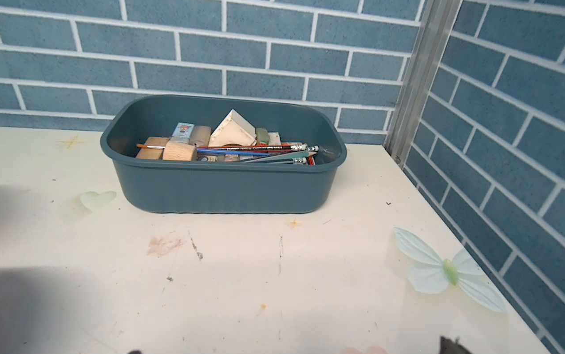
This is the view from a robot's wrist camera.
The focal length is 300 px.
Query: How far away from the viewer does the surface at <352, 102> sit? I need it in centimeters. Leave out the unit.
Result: 49.3
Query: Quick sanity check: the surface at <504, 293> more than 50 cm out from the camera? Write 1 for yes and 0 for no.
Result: 0
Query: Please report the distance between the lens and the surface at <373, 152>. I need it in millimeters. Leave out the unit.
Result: 497
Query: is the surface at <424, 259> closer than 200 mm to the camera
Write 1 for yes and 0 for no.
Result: 0
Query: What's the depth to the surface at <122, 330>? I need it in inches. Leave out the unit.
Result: 8.3
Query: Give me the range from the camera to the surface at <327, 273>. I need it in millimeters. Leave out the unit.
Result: 277
